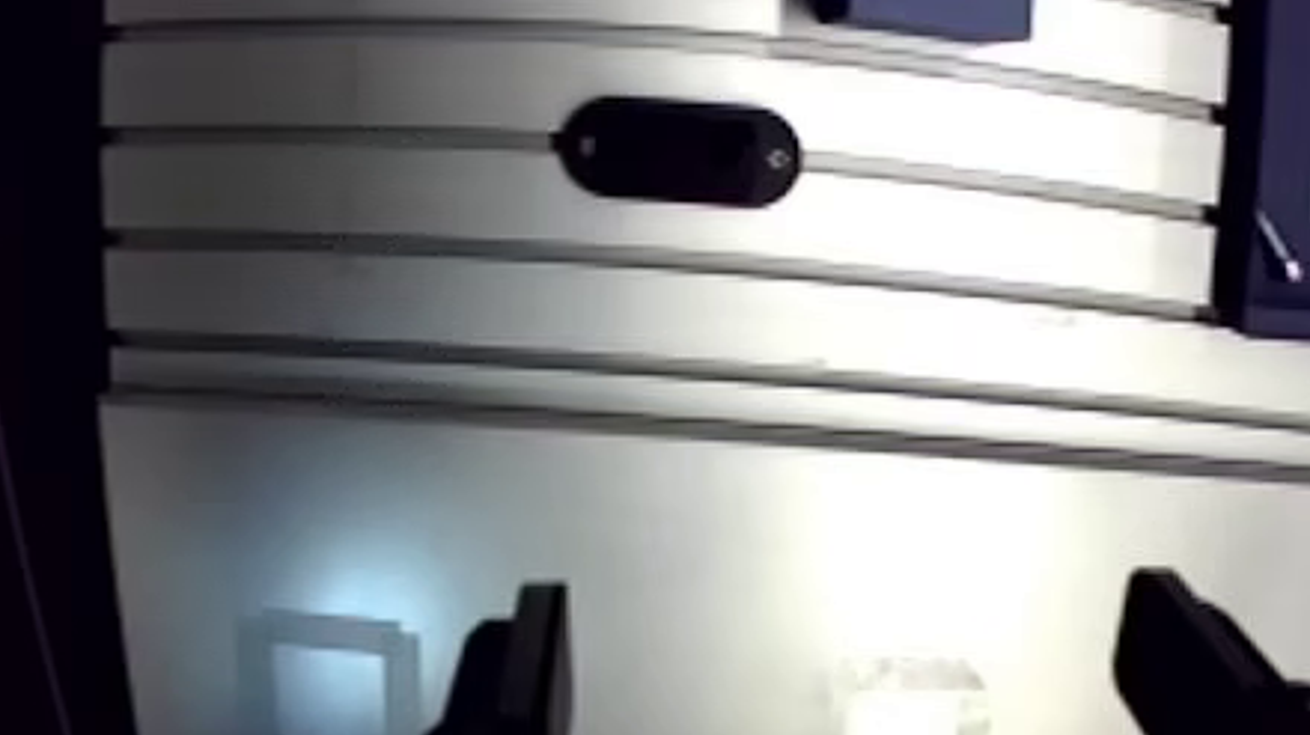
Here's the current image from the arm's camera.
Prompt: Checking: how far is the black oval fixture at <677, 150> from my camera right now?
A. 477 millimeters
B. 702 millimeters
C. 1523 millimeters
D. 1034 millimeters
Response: A

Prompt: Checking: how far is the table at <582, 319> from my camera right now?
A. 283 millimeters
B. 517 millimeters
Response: B

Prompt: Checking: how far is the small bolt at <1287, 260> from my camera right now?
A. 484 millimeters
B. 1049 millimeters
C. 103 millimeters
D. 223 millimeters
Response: A

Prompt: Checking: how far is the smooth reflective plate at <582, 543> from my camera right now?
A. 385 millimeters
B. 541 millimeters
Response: B

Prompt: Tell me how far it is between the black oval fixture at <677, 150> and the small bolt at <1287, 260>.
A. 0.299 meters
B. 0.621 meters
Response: A

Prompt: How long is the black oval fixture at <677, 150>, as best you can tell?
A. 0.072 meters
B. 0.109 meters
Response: B

